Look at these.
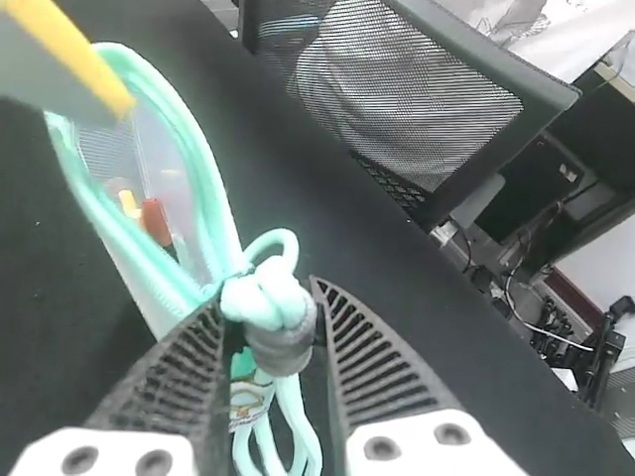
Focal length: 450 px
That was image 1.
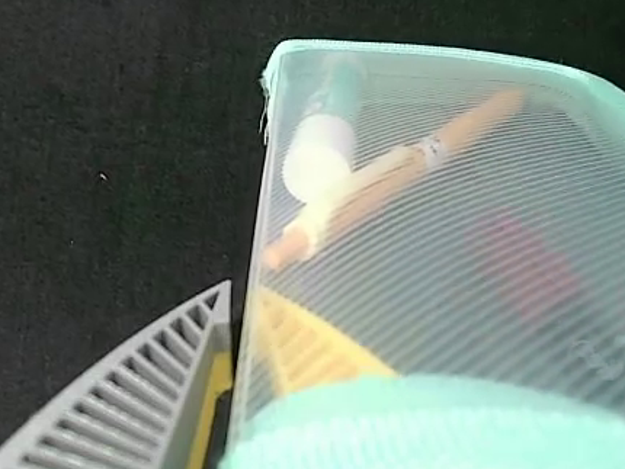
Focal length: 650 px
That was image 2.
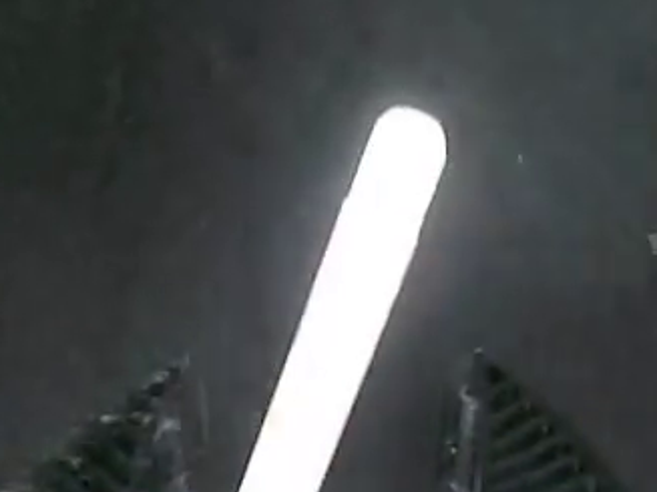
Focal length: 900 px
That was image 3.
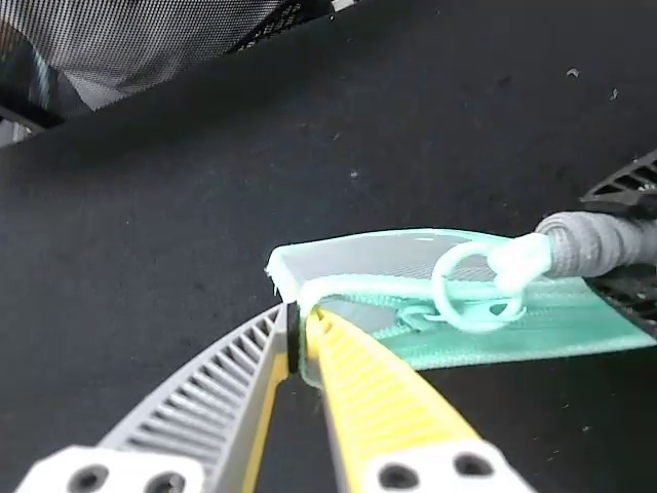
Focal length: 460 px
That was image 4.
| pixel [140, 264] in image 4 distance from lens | 17 inches. |
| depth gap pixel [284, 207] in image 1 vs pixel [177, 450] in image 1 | 13 inches. |
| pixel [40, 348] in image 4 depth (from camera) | 17 inches. |
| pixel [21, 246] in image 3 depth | 6 inches. |
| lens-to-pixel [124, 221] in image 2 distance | 10 inches. |
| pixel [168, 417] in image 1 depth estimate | 3 inches. |
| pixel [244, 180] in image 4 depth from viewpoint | 17 inches. |
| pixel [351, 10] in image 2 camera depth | 10 inches. |
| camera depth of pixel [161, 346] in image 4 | 15 inches. |
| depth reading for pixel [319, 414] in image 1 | 13 inches. |
